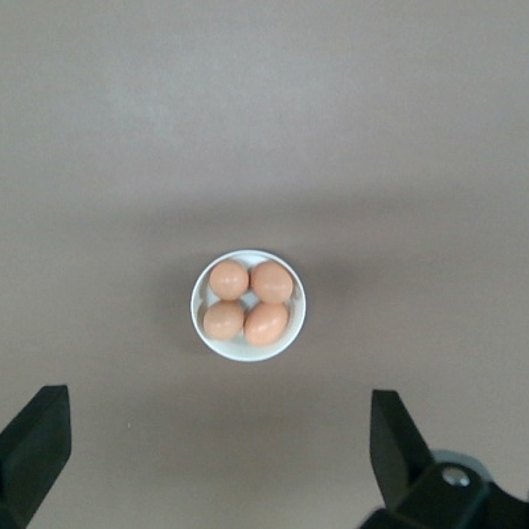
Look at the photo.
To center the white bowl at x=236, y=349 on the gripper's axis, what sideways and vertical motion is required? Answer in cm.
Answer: left 1.0 cm and down 12.8 cm
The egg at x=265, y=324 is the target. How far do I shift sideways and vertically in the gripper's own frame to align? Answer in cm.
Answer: right 2.1 cm and down 9.7 cm
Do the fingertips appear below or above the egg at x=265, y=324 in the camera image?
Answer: below
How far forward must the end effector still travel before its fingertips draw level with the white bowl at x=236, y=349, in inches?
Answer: 14.5 in
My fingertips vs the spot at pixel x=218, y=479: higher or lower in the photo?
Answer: higher
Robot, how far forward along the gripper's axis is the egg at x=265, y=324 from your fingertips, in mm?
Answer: 358 mm
